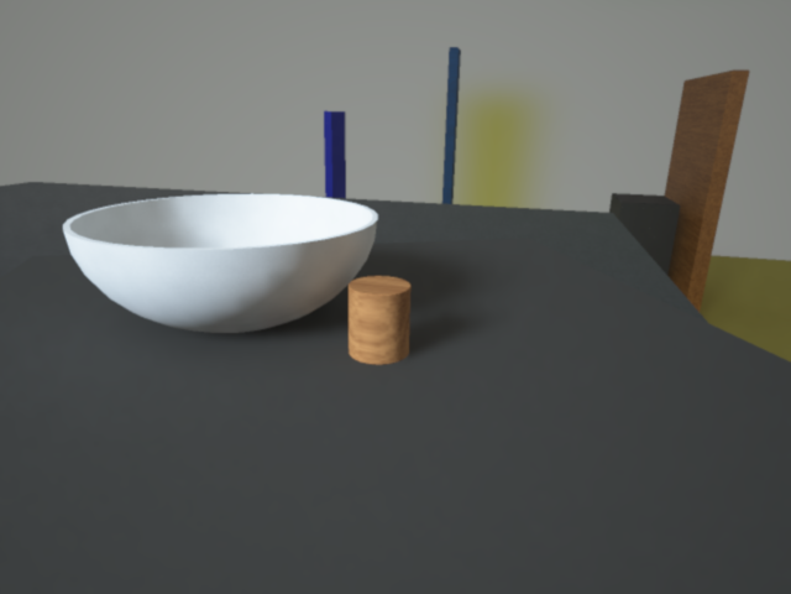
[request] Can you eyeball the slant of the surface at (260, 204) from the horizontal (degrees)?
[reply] 82 deg.
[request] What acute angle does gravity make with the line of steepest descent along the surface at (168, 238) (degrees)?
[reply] 30 deg.
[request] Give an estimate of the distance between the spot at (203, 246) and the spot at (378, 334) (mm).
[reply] 178 millimetres.
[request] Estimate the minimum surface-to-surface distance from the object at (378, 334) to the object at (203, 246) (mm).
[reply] 10 millimetres.
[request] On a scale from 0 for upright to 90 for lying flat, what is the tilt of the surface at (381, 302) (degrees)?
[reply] 0 deg.
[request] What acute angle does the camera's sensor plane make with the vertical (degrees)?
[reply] 19 deg.
